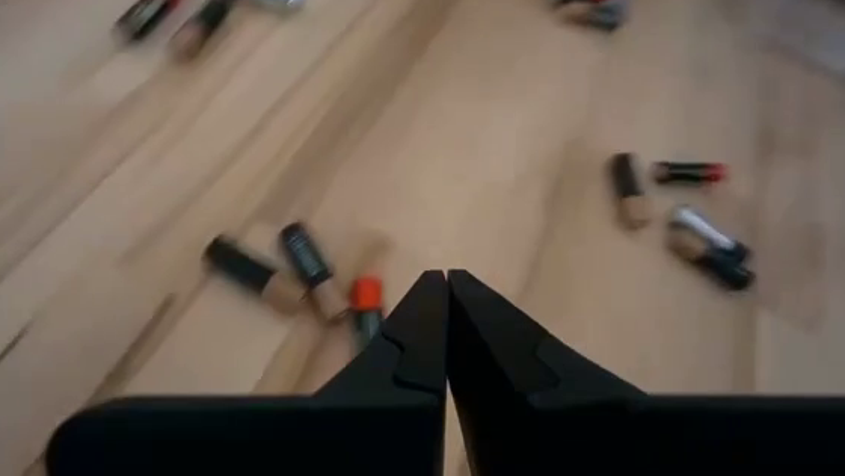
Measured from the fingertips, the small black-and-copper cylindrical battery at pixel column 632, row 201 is 22 centimeters away.
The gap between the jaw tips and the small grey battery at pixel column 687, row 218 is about 25 centimeters.
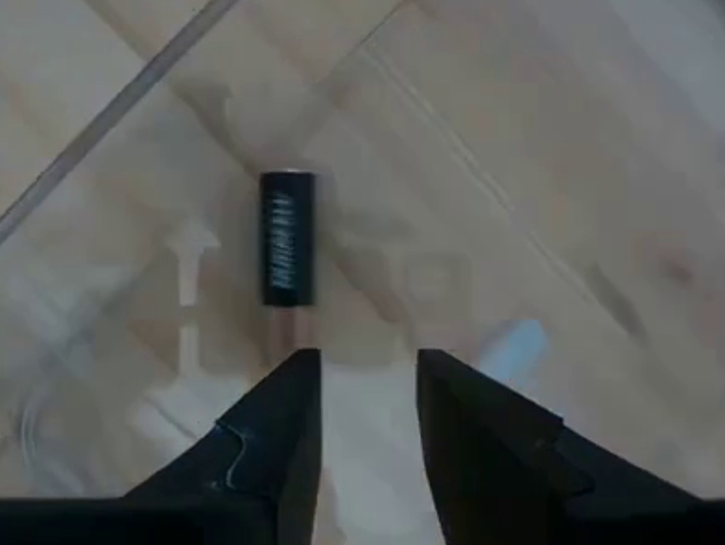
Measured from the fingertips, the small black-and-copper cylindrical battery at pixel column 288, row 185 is 5 centimeters away.
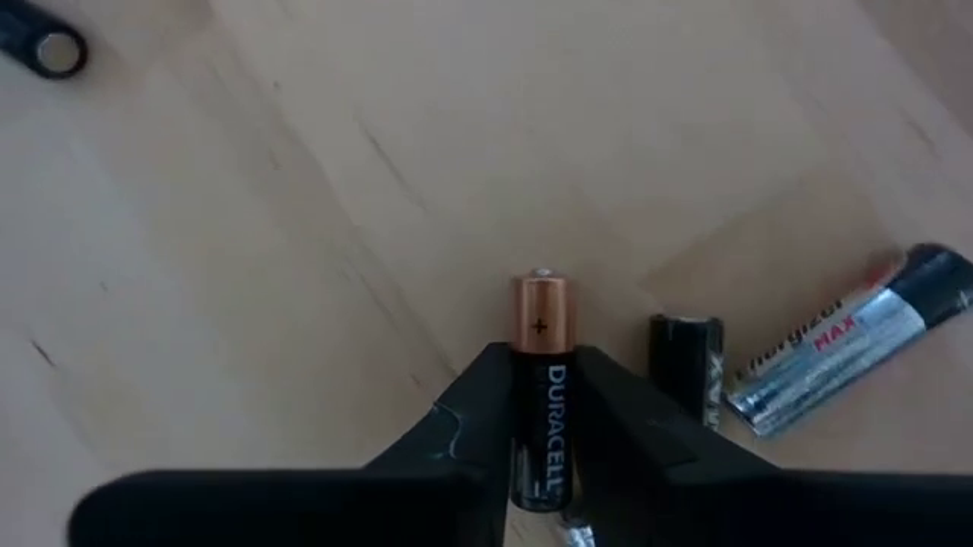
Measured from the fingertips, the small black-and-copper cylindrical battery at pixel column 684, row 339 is 3 centimeters away.
